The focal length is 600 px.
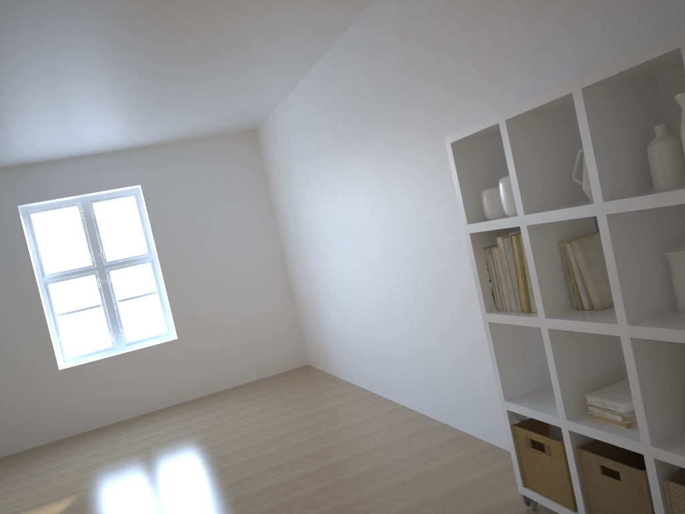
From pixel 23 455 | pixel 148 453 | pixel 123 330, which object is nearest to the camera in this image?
pixel 148 453

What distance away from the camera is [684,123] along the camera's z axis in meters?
1.71

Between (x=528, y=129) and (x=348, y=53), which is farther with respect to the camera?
(x=348, y=53)

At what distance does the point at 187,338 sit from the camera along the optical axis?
21.4ft

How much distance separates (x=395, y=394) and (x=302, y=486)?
55.6 inches

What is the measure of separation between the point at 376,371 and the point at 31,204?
3933mm

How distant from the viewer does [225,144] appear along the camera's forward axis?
676cm

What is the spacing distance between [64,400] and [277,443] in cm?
286

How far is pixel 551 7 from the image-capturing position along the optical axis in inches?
94.8

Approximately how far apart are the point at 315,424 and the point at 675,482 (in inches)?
121

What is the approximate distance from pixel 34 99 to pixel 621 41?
12.2 ft

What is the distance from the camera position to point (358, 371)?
214 inches

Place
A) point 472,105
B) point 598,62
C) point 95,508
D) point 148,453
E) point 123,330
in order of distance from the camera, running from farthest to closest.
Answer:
point 123,330 > point 148,453 > point 95,508 > point 472,105 > point 598,62

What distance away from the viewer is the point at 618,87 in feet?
6.42

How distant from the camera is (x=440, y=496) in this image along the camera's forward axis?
9.98ft

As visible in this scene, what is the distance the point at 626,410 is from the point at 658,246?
0.60 metres

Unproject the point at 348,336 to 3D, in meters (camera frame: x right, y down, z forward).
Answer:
(0.05, 0.74, 5.51)

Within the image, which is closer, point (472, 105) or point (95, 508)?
point (472, 105)

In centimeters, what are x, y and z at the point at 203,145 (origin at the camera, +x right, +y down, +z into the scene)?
(-155, -124, 667)

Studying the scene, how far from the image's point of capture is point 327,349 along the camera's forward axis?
20.3 feet

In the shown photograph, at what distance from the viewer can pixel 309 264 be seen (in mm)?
6111

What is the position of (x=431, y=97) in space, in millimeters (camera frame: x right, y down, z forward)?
(498, -891, 3350)

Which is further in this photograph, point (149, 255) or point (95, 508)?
point (149, 255)
